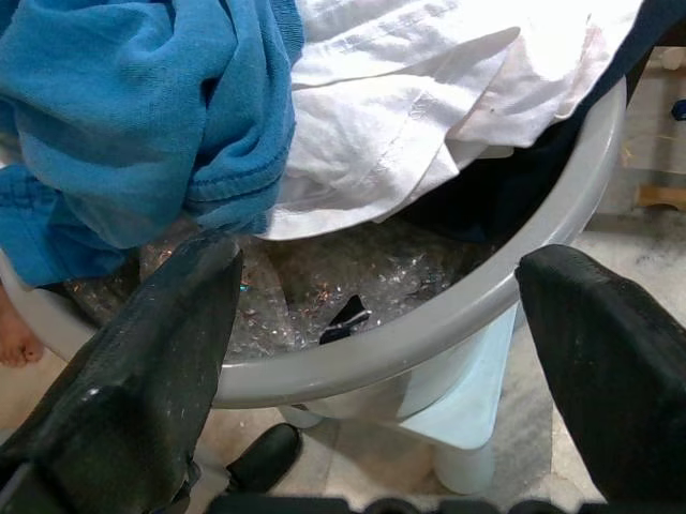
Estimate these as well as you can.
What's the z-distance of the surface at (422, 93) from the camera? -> 14.6 cm
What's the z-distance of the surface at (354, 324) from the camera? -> 20.6 cm
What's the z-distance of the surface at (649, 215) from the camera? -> 74.0 cm
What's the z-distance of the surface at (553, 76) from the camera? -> 14.7 cm
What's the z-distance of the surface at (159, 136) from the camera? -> 10.8 cm
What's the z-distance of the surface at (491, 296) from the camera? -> 13.4 cm
